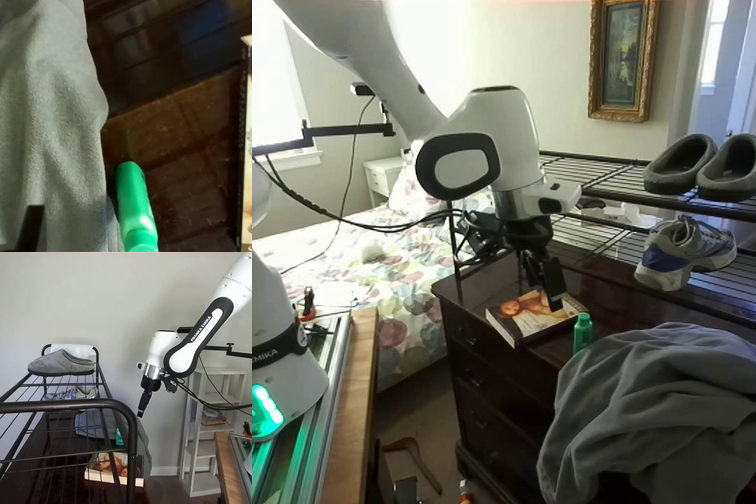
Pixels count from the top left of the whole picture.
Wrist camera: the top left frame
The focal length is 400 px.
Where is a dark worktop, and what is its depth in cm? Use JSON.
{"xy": [194, 194], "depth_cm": 35.5}
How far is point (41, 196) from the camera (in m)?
0.307
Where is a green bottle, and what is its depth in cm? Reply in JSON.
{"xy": [134, 205], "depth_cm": 28.6}
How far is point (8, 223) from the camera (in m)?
0.315
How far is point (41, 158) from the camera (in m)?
0.303
